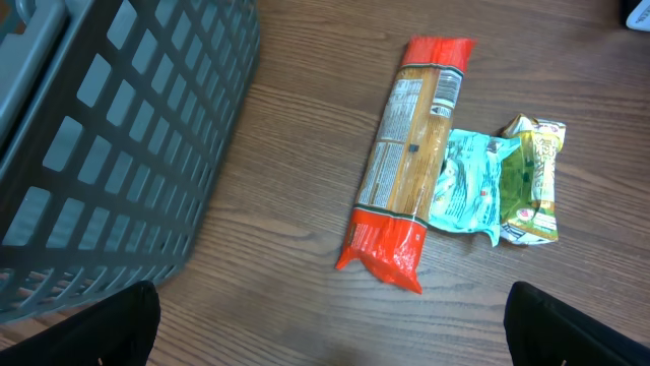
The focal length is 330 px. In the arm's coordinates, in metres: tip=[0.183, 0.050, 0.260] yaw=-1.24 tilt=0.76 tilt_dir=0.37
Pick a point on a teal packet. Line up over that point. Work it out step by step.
Teal packet: at (463, 211)
Spot straight below the gripper: (334, 291)
Offset right in the picture: about 0.132 m
Offset up in the picture: about 0.079 m
Picture right, in the arm's axes = (cos(yaw), sin(yaw)) = (cos(-1.24), sin(-1.24)) = (0.325, -0.946)
Picture up, in the arm's axes = (-sin(yaw), cos(yaw)) = (0.946, 0.325)
Move = offset right * picture right + offset up * picture up = 0.132 * (0.325, -0.946) + 0.079 * (0.946, 0.325) = (0.118, -0.099) m
New position = tip + move = (0.183, 0.050) + (0.118, -0.099) = (0.301, -0.049) m
Distance to move = sqrt(0.118^2 + (-0.099)^2) = 0.154 m
Lined up already (within 0.02 m)? 0.154 >= 0.02, so no
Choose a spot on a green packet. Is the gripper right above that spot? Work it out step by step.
Green packet: at (529, 225)
Spot straight below the gripper: (334, 291)
Offset right in the picture: about 0.187 m
Offset up in the picture: about 0.063 m
Picture right, in the arm's axes = (cos(yaw), sin(yaw)) = (cos(-1.24), sin(-1.24)) = (0.325, -0.946)
Picture up, in the arm's axes = (-sin(yaw), cos(yaw)) = (0.946, 0.325)
Move = offset right * picture right + offset up * picture up = 0.187 * (0.325, -0.946) + 0.063 * (0.946, 0.325) = (0.120, -0.156) m
New position = tip + move = (0.183, 0.050) + (0.120, -0.156) = (0.303, -0.106) m
Distance to move = sqrt(0.120^2 + (-0.156)^2) = 0.197 m
Lined up (within 0.02 m)? 0.197 >= 0.02, so no
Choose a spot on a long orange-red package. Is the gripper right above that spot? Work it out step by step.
Long orange-red package: at (387, 229)
Spot straight below the gripper: (334, 291)
Offset right in the picture: about 0.052 m
Offset up in the picture: about 0.060 m
Picture right, in the arm's axes = (cos(yaw), sin(yaw)) = (cos(-1.24), sin(-1.24)) = (0.325, -0.946)
Picture up, in the arm's axes = (-sin(yaw), cos(yaw)) = (0.946, 0.325)
Move = offset right * picture right + offset up * picture up = 0.052 * (0.325, -0.946) + 0.060 * (0.946, 0.325) = (0.074, -0.030) m
New position = tip + move = (0.183, 0.050) + (0.074, -0.030) = (0.257, 0.020) m
Distance to move = sqrt(0.074^2 + (-0.030)^2) = 0.080 m
Lined up (within 0.02 m)? 0.080 >= 0.02, so no
